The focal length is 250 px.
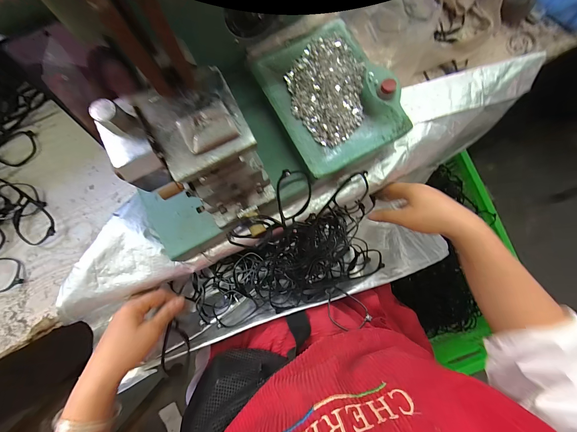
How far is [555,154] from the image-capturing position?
3.415 feet

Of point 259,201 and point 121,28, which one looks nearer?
point 121,28

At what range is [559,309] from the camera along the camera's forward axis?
0.27m

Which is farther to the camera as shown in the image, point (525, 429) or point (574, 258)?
point (574, 258)

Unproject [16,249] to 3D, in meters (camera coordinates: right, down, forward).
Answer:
(-0.394, 0.049, 0.362)

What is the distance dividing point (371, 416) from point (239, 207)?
0.23m

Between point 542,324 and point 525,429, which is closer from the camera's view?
point 525,429

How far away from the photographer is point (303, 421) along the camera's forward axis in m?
0.20

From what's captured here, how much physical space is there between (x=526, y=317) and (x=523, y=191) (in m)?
1.24

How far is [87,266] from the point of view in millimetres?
331

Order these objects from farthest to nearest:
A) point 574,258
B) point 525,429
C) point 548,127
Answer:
1. point 574,258
2. point 548,127
3. point 525,429

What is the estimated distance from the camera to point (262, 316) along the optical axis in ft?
1.24

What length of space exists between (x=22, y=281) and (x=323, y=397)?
0.43 metres

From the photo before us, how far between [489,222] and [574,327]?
590 mm

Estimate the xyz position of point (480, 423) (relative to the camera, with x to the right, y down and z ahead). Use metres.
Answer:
(0.131, 0.142, 0.170)

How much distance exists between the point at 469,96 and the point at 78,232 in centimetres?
61.0

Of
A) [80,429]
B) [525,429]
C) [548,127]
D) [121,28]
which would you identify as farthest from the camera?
[548,127]

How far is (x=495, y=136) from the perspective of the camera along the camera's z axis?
1164 millimetres

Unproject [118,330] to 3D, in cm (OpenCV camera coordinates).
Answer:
(-20.7, 14.0, 30.4)

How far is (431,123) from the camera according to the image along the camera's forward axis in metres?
0.38

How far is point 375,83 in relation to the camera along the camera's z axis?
0.33 m

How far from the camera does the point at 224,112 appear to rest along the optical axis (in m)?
0.20

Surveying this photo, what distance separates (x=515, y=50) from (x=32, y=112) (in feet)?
2.60
